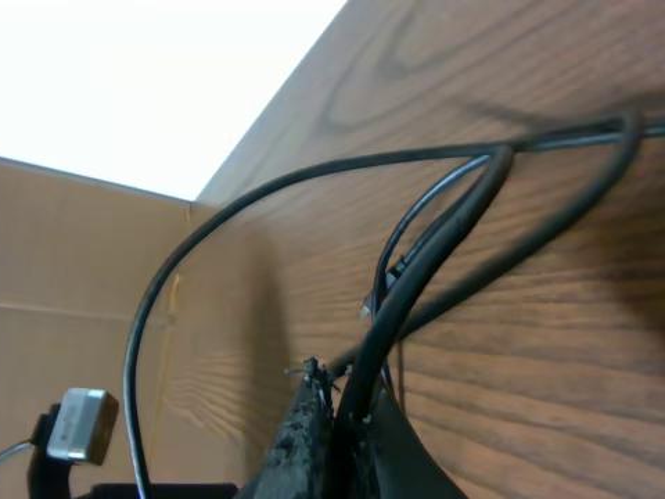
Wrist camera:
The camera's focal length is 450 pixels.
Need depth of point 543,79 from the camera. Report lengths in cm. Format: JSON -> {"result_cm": 17.1}
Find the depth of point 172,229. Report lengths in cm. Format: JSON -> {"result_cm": 78.8}
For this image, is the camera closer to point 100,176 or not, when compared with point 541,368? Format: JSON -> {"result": false}
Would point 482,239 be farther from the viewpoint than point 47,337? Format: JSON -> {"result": false}
